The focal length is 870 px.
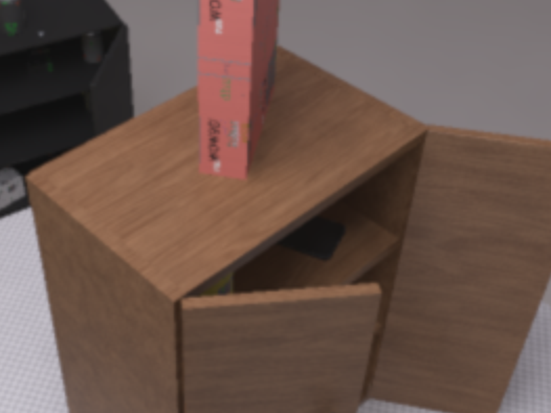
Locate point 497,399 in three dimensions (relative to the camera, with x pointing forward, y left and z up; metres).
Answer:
(1.379, -0.342, -0.298)

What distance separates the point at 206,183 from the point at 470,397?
0.649m

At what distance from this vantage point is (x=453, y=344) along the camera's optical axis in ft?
4.309

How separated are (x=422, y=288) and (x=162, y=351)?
1.529ft

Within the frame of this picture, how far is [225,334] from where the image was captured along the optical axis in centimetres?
87.0

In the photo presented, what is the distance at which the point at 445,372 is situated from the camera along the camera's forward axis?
4.454 ft

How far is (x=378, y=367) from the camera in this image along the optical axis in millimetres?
1379

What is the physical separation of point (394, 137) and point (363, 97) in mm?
86

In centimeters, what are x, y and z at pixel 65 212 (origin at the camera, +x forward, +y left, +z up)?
(92.8, 22.8, -0.7)

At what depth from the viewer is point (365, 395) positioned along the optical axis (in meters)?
1.422

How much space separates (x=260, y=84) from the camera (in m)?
0.978

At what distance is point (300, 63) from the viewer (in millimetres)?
1162

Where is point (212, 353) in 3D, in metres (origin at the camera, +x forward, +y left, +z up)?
(0.887, 0.065, -0.150)

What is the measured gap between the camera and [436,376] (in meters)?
1.368

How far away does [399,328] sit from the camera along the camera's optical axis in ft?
4.295
